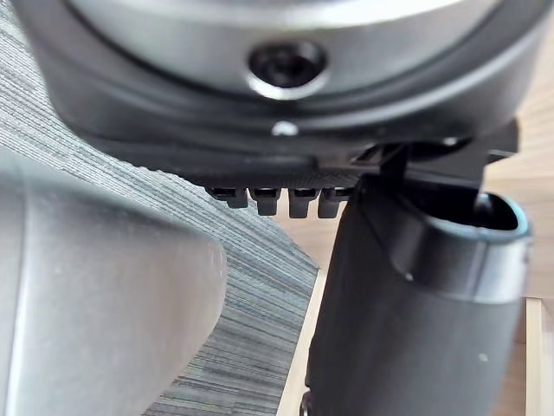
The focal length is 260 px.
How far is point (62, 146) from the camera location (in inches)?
14.74

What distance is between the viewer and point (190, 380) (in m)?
0.488

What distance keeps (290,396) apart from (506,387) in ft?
1.414

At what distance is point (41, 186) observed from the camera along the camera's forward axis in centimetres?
6.2

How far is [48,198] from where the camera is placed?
6.3cm

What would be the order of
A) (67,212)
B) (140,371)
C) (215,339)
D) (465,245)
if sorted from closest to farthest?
(465,245) < (67,212) < (140,371) < (215,339)

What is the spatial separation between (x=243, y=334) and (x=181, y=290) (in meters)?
0.503

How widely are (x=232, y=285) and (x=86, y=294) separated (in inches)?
19.52

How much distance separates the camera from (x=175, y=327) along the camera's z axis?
0.347 ft

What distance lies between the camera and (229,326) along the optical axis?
54.1 cm

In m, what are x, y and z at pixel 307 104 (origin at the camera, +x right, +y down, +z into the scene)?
(0.004, -0.022, 0.048)

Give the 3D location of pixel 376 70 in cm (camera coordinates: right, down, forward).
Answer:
(1.5, -2.6, 4.4)

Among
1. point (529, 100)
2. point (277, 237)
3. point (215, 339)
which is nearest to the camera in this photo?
point (529, 100)

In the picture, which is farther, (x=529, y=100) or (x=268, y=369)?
(x=268, y=369)

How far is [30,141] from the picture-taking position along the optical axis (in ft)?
1.153

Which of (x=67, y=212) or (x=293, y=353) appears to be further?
(x=293, y=353)

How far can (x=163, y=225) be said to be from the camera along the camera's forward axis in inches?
4.05

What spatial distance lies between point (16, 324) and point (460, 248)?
8.9 centimetres

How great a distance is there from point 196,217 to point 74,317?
452 mm

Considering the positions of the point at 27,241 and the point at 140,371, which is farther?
the point at 140,371

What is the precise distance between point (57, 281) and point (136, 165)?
0.034m

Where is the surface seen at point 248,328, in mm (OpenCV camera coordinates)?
(-87, 231, 571)

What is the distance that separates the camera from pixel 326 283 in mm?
74
